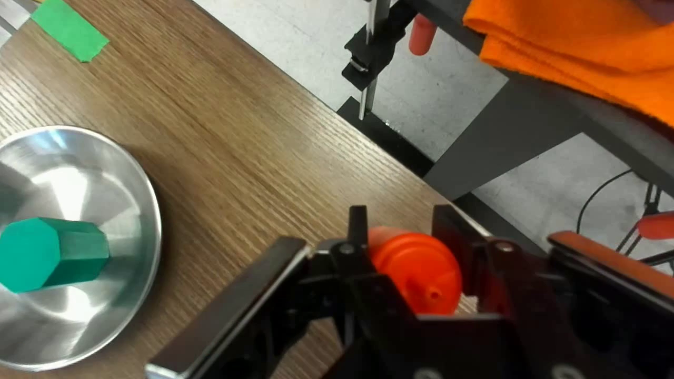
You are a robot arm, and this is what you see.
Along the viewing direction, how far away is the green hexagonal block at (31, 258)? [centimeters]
20.4 cm.
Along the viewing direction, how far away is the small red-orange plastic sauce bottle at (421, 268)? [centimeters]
13.3 cm.
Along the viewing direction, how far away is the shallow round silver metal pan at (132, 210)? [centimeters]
24.8 cm.
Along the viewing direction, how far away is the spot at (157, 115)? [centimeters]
26.0 cm.
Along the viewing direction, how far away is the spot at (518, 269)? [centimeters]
11.0 cm.
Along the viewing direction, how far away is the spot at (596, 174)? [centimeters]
107.4 cm.
